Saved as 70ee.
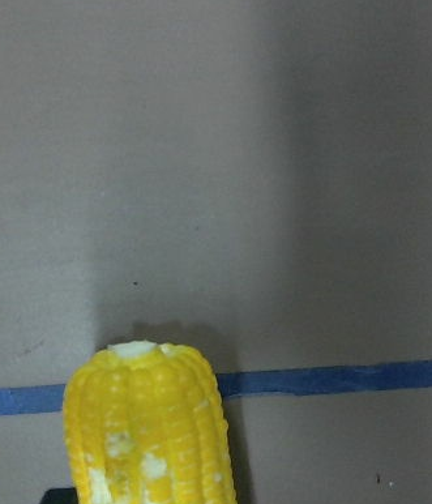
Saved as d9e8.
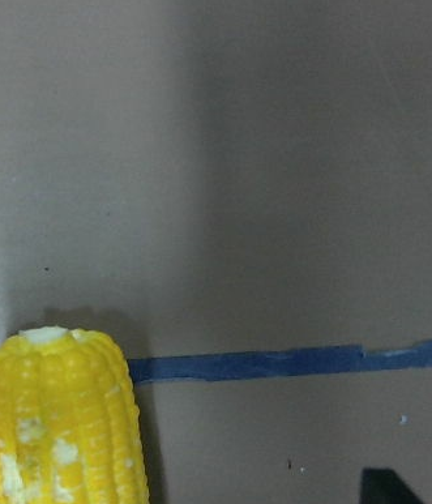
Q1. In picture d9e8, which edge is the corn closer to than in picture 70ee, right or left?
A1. left

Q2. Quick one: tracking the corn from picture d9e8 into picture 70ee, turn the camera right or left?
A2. right

